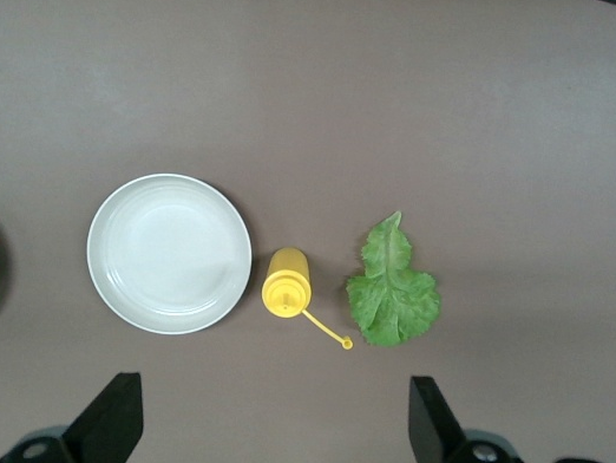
Between the beige-white plate near 169,253 and the yellow squeeze bottle near 286,281, how far is it?
1. 36 centimeters
2. 20 centimeters
2
If you measured from the camera, would the yellow squeeze bottle near 286,281 or the green lettuce leaf near 393,289 be closer?
1. the green lettuce leaf
2. the yellow squeeze bottle
2
What's the distance to the surface at 564,174 from the camera position?
1. 57 centimeters
2. 39 centimeters
3. 18 centimeters
4. 27 centimeters
1
More than 23 centimeters between the camera and the beige-white plate near 169,253?
1. Yes
2. No
1
Between the surface at 152,365 and the green lettuce leaf near 393,289, what's the distance?
1. 18 centimeters
2. 10 centimeters
3. 33 centimeters
3
The surface at 24,226 — depth?
1. 223 centimeters
2. 57 centimeters
3. 113 centimeters
2
Determine the distance from the surface at 614,306 to the surface at 465,65.
1. 82 centimeters
2. 37 centimeters
2
